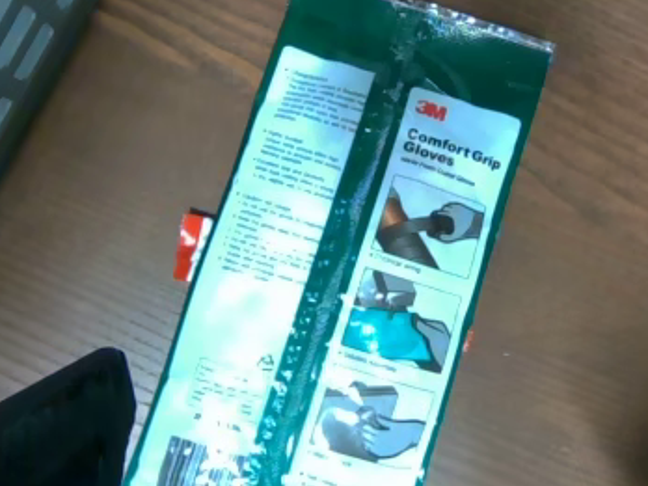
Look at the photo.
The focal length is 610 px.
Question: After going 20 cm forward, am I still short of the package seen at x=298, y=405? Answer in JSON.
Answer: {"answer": false}

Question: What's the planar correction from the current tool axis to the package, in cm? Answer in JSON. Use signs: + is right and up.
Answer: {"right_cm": -4.8, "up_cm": -15.2}

